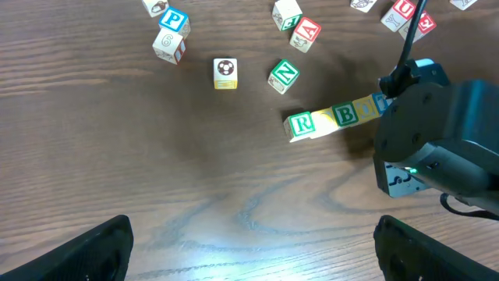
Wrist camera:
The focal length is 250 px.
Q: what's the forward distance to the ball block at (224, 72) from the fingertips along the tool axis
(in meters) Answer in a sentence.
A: Looking down the gripper's axis, the fingertips are behind the ball block at (224, 72) by 0.258 meters.
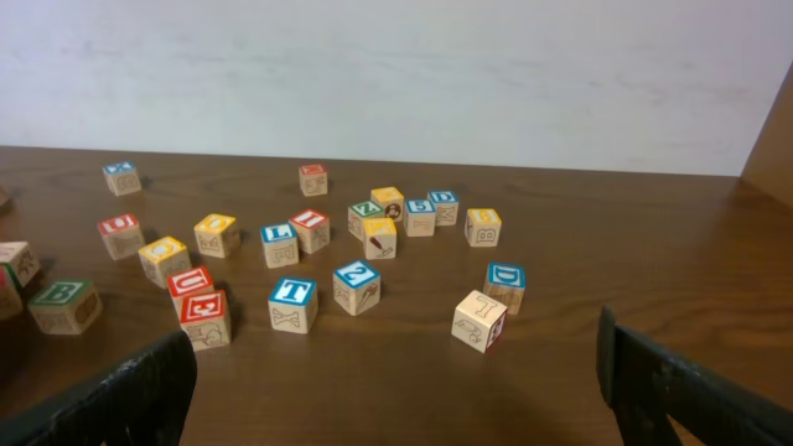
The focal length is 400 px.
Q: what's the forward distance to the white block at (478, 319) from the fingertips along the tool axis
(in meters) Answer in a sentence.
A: Looking down the gripper's axis, the fingertips are behind the white block at (478, 319) by 0.172 meters.
